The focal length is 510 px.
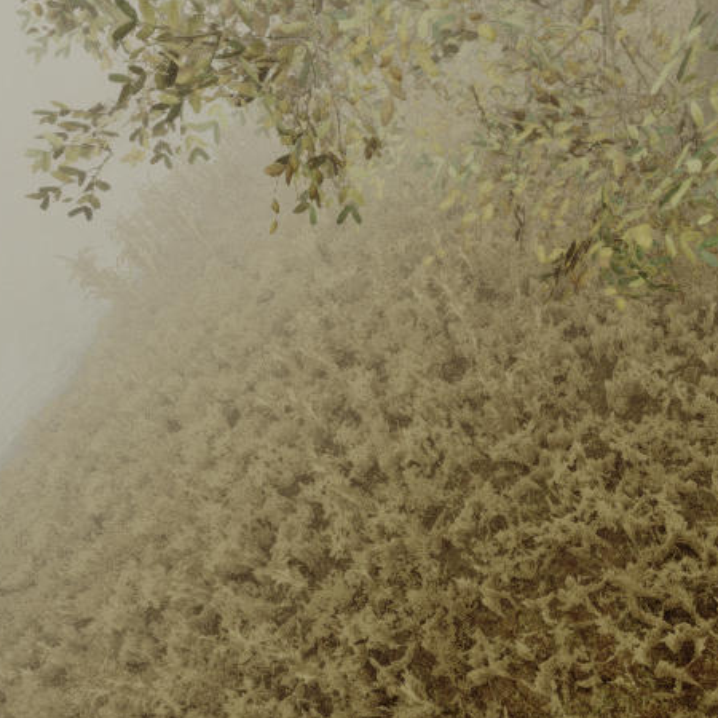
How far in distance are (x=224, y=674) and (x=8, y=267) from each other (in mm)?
28970

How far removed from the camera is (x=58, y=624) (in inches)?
313

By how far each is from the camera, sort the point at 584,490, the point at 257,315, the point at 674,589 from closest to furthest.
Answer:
the point at 674,589
the point at 584,490
the point at 257,315

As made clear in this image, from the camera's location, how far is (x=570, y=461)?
5101 millimetres

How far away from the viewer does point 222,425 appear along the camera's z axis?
871 centimetres

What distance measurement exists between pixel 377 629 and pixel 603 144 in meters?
5.02

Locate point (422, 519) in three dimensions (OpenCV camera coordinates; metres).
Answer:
(0.75, 1.91, 5.87)

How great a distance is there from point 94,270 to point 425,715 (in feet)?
47.1

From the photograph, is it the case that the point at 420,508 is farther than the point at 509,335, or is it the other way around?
the point at 509,335

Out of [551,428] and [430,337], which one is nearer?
[551,428]

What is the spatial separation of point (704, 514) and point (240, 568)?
18.2ft

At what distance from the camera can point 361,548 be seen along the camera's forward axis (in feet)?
20.2

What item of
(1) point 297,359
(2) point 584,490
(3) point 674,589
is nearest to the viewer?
(3) point 674,589

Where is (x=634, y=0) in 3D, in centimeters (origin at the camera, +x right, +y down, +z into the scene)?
(200, -257, 378)

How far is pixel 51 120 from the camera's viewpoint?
465 centimetres

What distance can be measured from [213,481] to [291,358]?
95.6 inches

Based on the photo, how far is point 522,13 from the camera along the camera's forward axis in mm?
4785

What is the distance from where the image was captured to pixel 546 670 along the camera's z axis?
4199 mm

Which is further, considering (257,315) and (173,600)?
(257,315)

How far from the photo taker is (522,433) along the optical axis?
5370 mm

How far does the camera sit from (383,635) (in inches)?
203

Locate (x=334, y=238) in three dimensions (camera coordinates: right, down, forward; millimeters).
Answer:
(-469, -2403, 10607)

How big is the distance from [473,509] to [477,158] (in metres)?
3.79
